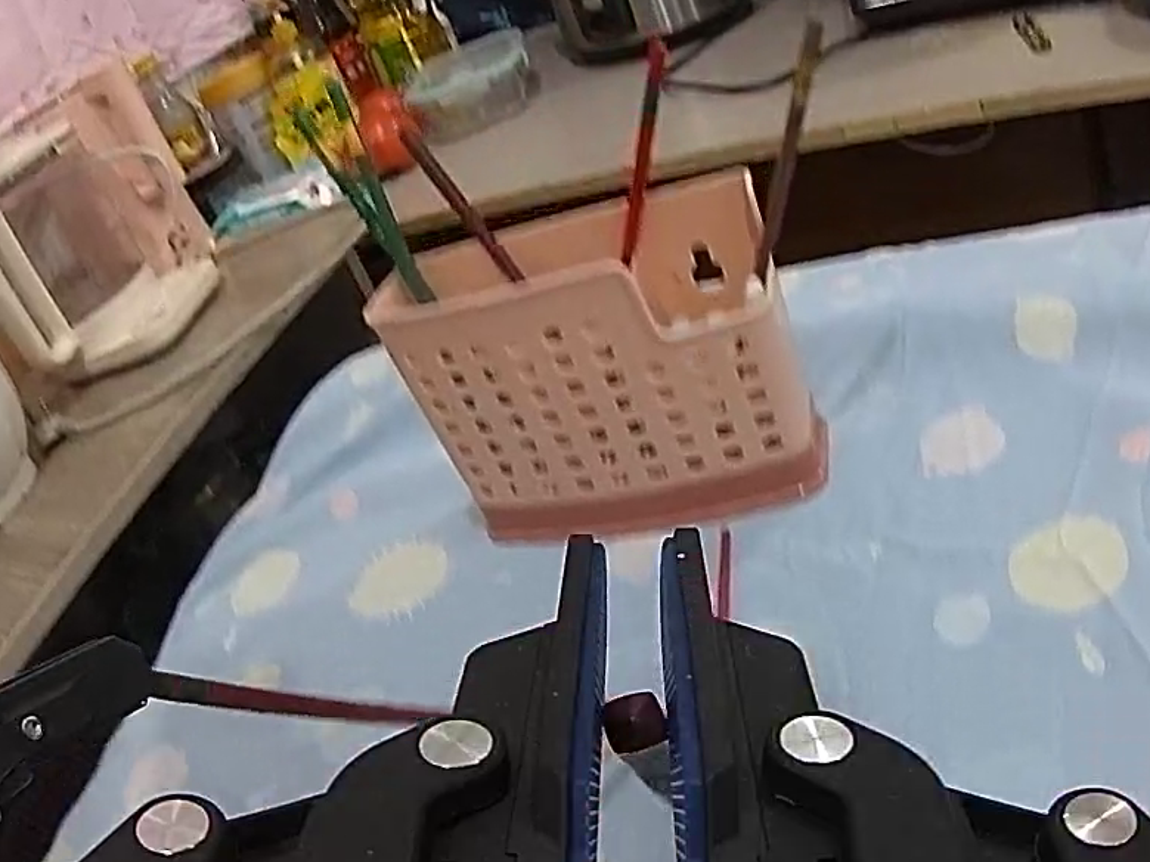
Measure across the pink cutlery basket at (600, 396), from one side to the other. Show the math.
True size ≈ 16.1 cm
Opposite edges: (553, 217), (639, 532)
Apparent size = √((639 − 553)² + (532 − 217)²) = 327 px
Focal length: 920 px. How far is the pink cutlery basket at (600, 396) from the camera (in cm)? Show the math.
Distance = focal length × true size / apparent size = 920 × 16.1 / 327 = 45.3 cm
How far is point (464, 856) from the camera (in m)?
0.07
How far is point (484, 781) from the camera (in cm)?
7.4
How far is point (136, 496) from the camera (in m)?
0.56
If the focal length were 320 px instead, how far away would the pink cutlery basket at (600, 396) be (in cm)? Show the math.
Distance = focal length × true size / apparent size = 320 × 16.1 / 327 = 15.8 cm
